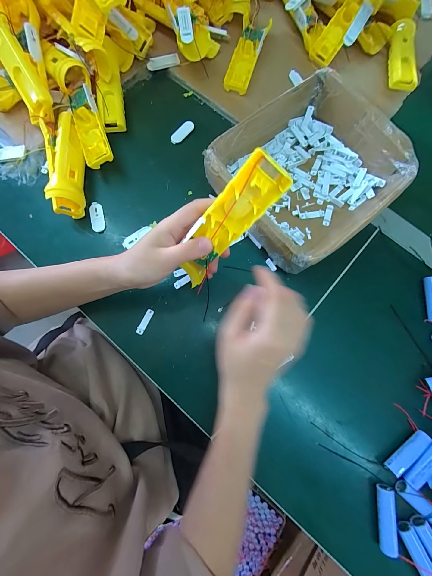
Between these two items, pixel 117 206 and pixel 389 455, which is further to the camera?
pixel 117 206

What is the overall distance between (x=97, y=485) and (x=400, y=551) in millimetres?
358

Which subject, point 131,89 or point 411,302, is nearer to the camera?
point 411,302

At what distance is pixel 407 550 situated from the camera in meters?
0.278

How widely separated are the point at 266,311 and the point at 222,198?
4.42 inches

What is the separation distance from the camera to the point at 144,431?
351 millimetres

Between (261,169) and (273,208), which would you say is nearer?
(261,169)

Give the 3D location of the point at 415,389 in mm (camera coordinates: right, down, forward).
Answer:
(274, 139, 330)

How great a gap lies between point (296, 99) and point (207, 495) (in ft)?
1.729

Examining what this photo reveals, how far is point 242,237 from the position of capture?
1.230ft

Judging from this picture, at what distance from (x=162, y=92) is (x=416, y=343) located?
1.946 feet

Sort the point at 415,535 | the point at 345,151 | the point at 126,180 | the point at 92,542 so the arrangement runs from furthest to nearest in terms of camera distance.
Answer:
the point at 126,180
the point at 345,151
the point at 415,535
the point at 92,542

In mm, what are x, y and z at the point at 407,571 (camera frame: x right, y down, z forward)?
(228, 339, 288)

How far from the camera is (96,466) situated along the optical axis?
9.92 inches

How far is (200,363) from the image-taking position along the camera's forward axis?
33.5cm

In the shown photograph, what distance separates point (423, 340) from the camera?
34.4cm

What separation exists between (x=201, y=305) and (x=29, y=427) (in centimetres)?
22.5

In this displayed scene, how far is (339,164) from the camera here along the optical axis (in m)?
0.375

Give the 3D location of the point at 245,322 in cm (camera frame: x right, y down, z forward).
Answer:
(2.8, 3.3, 22.6)

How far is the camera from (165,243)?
0.248 metres

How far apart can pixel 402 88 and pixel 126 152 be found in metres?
0.482

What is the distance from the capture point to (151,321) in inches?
13.68

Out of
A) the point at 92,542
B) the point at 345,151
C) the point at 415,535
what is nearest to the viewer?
the point at 92,542
